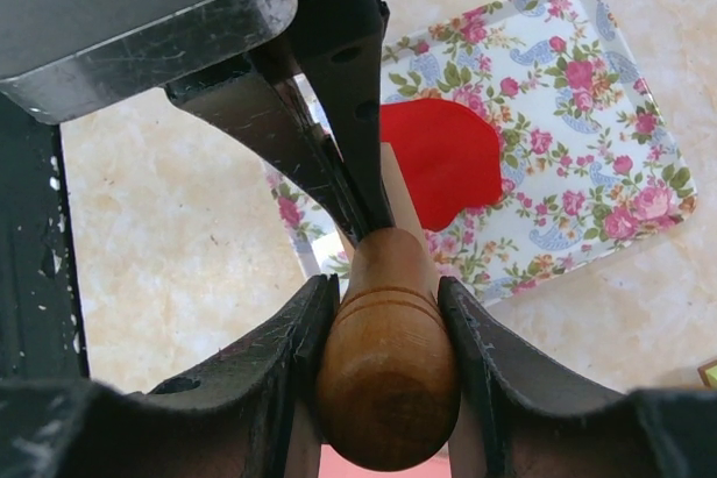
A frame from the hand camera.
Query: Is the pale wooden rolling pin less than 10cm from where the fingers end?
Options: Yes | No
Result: Yes
